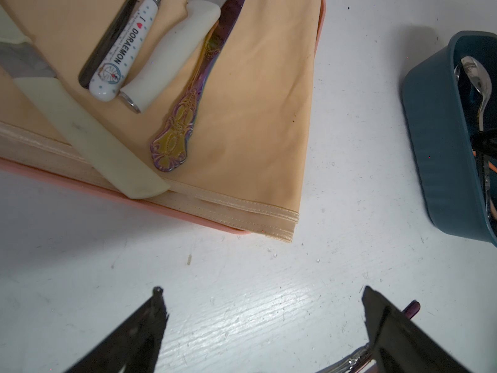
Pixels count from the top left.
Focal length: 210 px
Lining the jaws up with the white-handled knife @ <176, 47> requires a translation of seven centimetres to the left and ten centimetres up.
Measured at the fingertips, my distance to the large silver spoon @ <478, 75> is thirty-nine centimetres.
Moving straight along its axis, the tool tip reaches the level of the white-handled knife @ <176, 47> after twelve centimetres.
